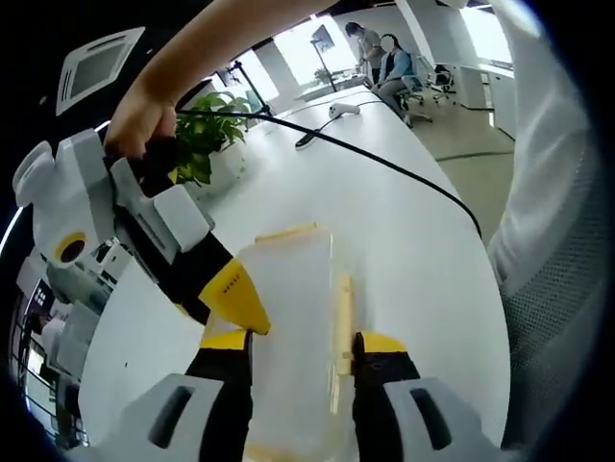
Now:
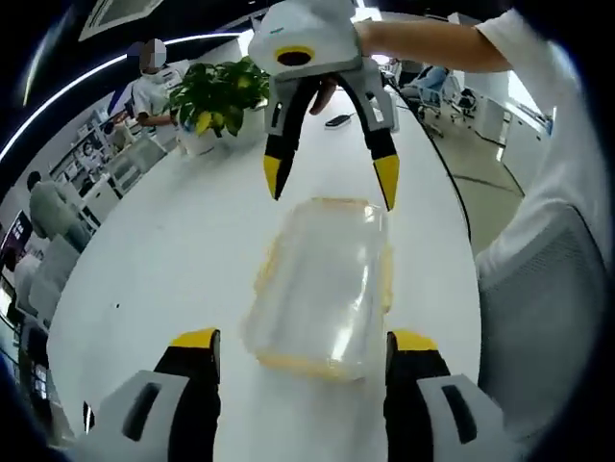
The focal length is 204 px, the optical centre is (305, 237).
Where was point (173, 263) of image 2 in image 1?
[163, 322]
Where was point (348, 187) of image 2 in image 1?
[313, 208]
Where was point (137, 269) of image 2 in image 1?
[139, 329]
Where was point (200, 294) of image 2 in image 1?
[182, 350]
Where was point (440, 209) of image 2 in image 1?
[426, 201]
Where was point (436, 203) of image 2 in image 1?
[420, 195]
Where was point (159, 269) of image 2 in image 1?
[153, 328]
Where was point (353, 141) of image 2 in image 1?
[323, 156]
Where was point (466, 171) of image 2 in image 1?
[463, 149]
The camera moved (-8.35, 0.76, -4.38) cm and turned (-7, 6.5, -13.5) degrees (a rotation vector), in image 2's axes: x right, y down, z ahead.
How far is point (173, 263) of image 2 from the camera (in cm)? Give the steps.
Match in image 1: (163, 322)
Lens distortion: too large to triangulate
Depth ≈ 31.0 cm
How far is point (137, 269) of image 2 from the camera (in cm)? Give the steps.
Match in image 1: (139, 329)
Lens distortion: too large to triangulate
Depth ≈ 32.2 cm
